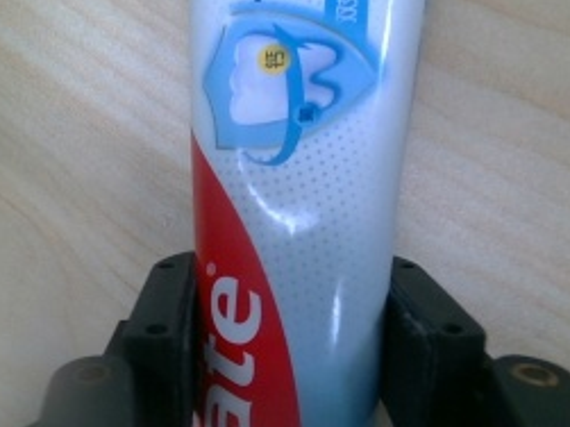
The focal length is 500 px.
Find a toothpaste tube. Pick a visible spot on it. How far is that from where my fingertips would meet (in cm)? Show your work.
Where the fingertips would meet: pixel (276, 291), depth ≈ 11.2 cm
Toothpaste tube: pixel (303, 53), depth ≈ 7.1 cm
Forward = object depth - fingertip depth = 7.1 - 11.2 = -4.1 cm
Right of the fingertips ≈ 0.1 cm
Down from the fingertips ≈ -3.7 cm
Total distance = √(forward² + right² + down²) = √((-4.1)² + 0.1² + (-3.7)²) = 5.5 cm
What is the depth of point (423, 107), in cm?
10.8
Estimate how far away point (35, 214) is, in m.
0.12
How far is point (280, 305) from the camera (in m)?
0.07
